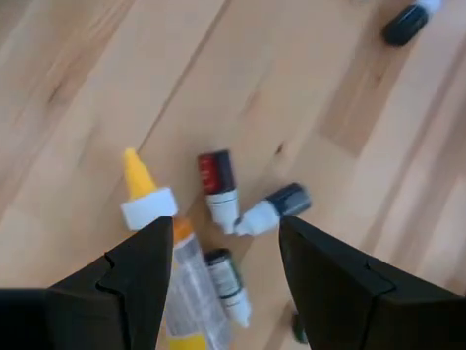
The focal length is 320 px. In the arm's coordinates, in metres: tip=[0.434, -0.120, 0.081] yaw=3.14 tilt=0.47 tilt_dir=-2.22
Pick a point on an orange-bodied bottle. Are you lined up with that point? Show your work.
Orange-bodied bottle: pixel (196, 320)
Spot straight below the gripper: (186, 214)
Offset right in the picture ≈ 0.003 m
Offset up in the picture ≈ -0.053 m
Picture right, in the arm's axes = (cos(yaw), sin(yaw)) = (cos(3.14), sin(3.14)) = (-1.000, 0.002)
Picture up, in the arm's axes = (-sin(yaw), cos(yaw)) = (-0.002, -1.000)
Move = offset right × picture right + offset up × picture up = 0.003 × (-1.000, 0.002) + (-0.053) × (-0.002, -1.000) = (-0.003, 0.053) m
New position = tip + move = (0.434, -0.120) + (-0.003, 0.053) = (0.431, -0.067) m
Length of the move = √((-0.003)² + 0.053²) = 0.053 m
Lined up (within 0.02 m)? 0.053 ≥ 0.02, so no
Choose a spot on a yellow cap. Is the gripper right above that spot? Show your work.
Yellow cap: pixel (142, 186)
Spot straight below the gripper: (186, 214)
Offset right in the picture ≈ -0.023 m
Offset up in the picture ≈ 0.015 m
Picture right, in the arm's axes = (cos(yaw), sin(yaw)) = (cos(3.14), sin(3.14)) = (-1.000, 0.002)
Picture up, in the arm's axes = (-sin(yaw), cos(yaw)) = (-0.002, -1.000)
Move = offset right × picture right + offset up × picture up = -0.023 × (-1.000, 0.002) + 0.015 × (-0.002, -1.000) = (0.023, -0.015) m
New position = tip + move = (0.434, -0.120) + (0.023, -0.015) = (0.457, -0.135) m
Length of the move = √(0.023² + (-0.015)²) = 0.027 m
Lined up (within 0.02 m)? 0.027 ≥ 0.02, so no
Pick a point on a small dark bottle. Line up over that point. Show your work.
Small dark bottle: pixel (404, 27)
Spot straight below the gripper: (186, 214)
Offset right in the picture ≈ 0.152 m
Offset up in the picture ≈ 0.121 m
Picture right, in the arm's axes = (cos(yaw), sin(yaw)) = (cos(3.14), sin(3.14)) = (-1.000, 0.002)
Picture up, in the arm's axes = (-sin(yaw), cos(yaw)) = (-0.002, -1.000)
Move = offset right × picture right + offset up × picture up = 0.152 × (-1.000, 0.002) + 0.121 × (-0.002, -1.000) = (-0.152, -0.121) m
New position = tip + move = (0.434, -0.120) + (-0.152, -0.121) = (0.282, -0.241) m
Length of the move = √((-0.152)² + (-0.121)²) = 0.194 m
Lined up to begin with (within 0.02 m)? 0.194 ≥ 0.02, so no
